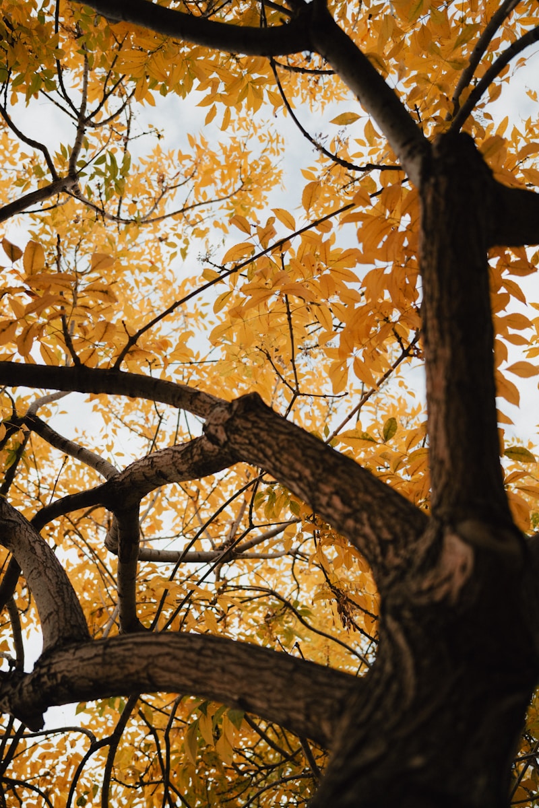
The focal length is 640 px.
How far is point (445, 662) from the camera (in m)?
1.200
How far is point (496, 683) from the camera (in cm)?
118.9
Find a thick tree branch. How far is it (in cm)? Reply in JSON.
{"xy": [459, 337], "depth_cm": 138.2}
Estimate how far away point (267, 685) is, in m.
1.417
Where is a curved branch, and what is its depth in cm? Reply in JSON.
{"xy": [321, 480], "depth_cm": 156.3}
